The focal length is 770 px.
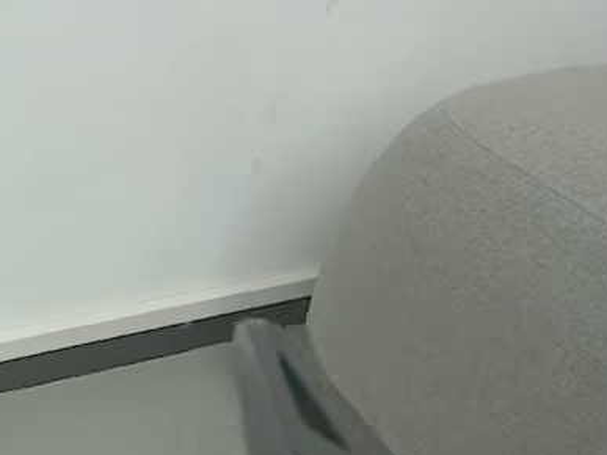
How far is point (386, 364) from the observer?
0.560 m

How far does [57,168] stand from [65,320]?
167 millimetres

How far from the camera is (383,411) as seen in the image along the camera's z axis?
56.3 centimetres

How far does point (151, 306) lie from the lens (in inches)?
28.34

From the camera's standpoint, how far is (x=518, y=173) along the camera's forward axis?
1.682 ft

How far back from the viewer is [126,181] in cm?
62.1

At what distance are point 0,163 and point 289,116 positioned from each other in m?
0.254

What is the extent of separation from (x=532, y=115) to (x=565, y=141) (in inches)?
1.33

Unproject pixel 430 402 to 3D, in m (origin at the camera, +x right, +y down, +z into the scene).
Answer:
(0.081, 0.115, 0.533)

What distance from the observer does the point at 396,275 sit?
1.812 feet

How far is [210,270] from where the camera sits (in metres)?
0.743

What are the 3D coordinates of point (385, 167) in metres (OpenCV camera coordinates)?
(0.052, -0.040, 0.575)

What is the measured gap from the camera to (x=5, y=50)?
0.495 metres

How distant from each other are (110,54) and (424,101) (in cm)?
32.8

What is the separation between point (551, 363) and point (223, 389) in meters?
0.339

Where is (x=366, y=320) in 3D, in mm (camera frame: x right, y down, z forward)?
(42, 67, 574)

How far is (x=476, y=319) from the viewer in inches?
20.03
